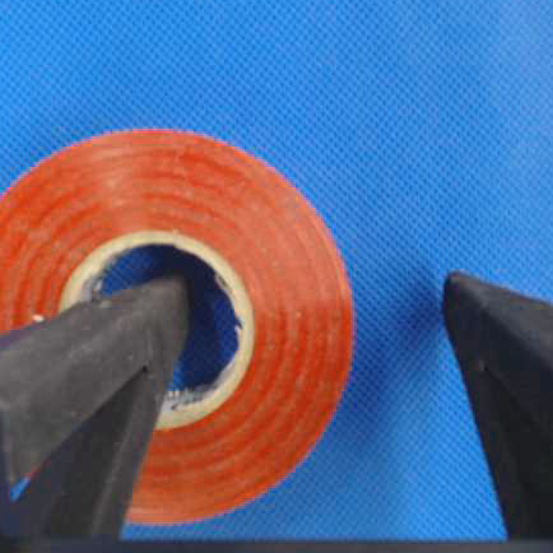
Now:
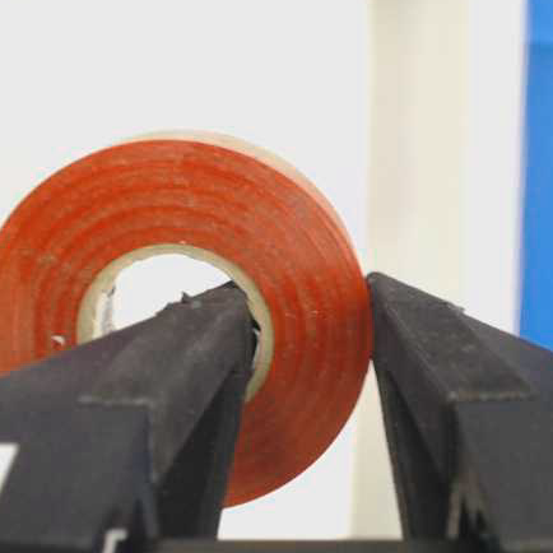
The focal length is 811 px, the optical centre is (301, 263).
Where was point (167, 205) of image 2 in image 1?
moved
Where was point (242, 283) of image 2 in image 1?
moved
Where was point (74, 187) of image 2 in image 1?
moved
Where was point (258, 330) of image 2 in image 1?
moved
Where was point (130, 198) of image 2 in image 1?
moved
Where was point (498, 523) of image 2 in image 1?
on the gripper
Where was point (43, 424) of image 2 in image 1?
on the gripper
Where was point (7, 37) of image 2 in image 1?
out of view
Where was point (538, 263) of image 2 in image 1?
out of view
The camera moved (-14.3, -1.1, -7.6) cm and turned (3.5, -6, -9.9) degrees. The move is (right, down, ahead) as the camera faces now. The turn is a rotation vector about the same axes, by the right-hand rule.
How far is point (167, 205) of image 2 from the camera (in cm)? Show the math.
In image 1: it moved, so can't triangulate
Depth by eye ≈ 14.1 cm
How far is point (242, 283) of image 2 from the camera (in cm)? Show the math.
In image 1: it moved, so can't triangulate
Depth by eye ≈ 14.5 cm
